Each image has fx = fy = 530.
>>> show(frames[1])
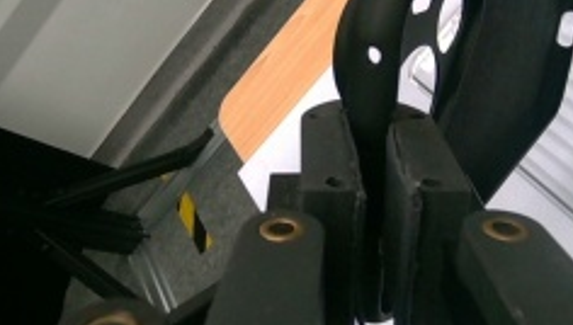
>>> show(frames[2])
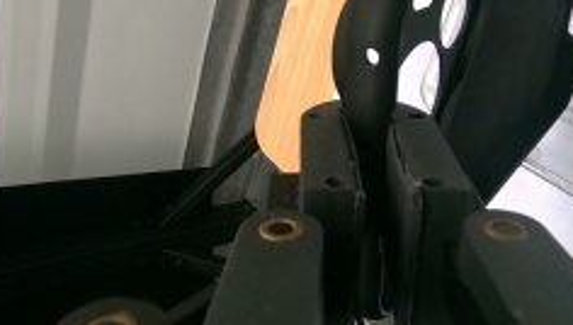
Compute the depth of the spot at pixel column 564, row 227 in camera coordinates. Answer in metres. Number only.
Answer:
0.25
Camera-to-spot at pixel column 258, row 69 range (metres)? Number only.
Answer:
1.47
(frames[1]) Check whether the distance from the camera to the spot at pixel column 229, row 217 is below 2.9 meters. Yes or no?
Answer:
yes
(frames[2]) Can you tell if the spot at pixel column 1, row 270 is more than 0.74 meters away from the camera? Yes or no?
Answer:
yes
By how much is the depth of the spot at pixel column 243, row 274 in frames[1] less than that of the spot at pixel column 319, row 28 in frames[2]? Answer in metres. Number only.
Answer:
0.32
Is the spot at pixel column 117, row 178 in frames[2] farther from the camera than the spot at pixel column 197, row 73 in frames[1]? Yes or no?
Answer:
no
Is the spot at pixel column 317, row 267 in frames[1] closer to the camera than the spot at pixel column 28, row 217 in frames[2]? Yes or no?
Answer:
yes
